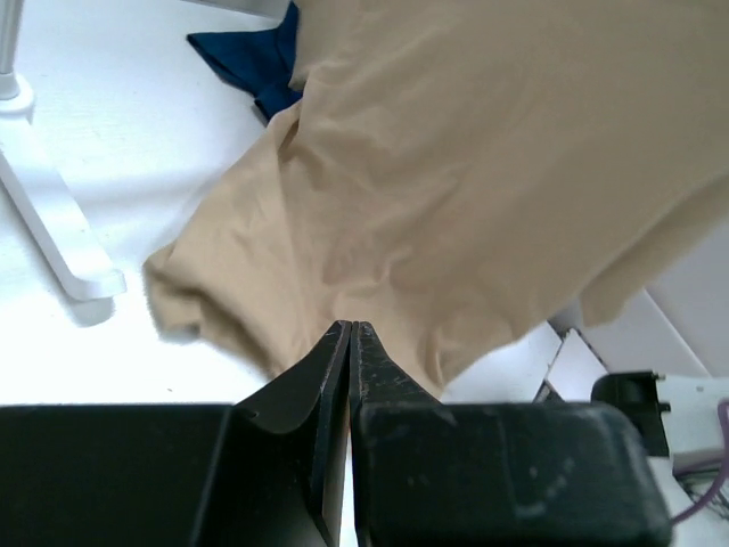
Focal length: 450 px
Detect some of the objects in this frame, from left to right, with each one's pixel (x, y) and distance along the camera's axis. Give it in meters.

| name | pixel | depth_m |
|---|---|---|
| white metal stand | [57, 223] | 0.307 |
| navy blue cloth | [260, 64] | 0.603 |

